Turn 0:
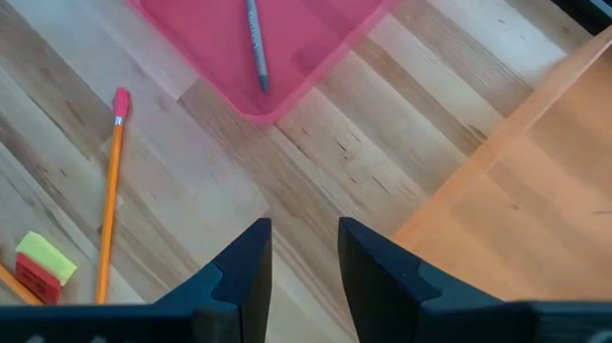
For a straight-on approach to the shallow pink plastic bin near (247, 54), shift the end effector 3.6 centimeters left and 4.8 centimeters up.
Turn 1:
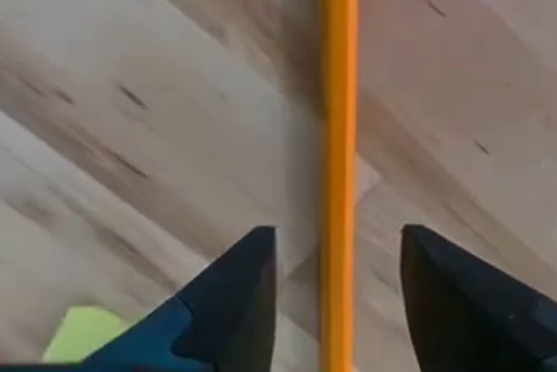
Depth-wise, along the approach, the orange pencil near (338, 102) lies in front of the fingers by 2.1 centimeters.
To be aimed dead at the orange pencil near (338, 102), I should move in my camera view up.
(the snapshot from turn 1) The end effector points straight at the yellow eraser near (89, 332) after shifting 6.2 centimeters left and 3.4 centimeters down.
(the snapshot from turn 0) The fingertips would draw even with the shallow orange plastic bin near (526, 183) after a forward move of 15.7 centimeters.
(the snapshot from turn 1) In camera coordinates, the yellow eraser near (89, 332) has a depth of 13.7 centimeters.
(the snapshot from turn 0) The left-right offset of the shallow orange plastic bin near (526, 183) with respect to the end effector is 18.7 centimeters right.
